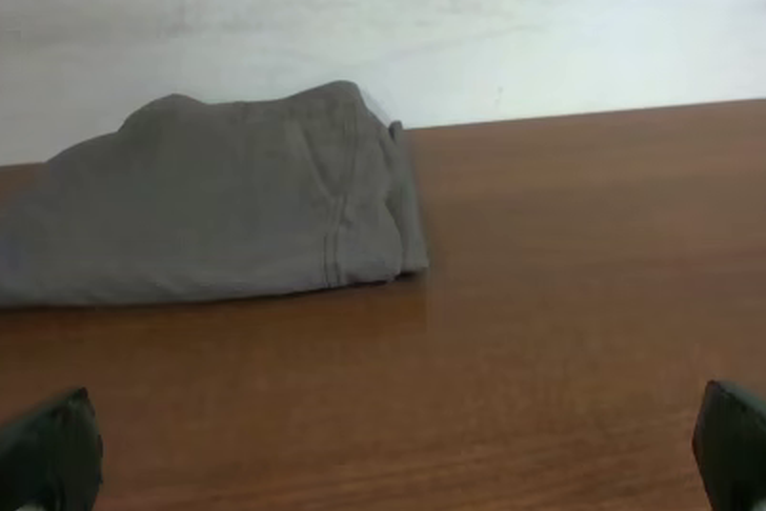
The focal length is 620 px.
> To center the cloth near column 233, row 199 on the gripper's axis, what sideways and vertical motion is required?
4.9 in to the left, then 5.1 in down
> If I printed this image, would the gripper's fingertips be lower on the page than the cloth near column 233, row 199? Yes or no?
Yes
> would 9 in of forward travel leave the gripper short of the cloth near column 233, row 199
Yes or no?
Yes
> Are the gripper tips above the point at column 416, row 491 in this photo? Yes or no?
Yes
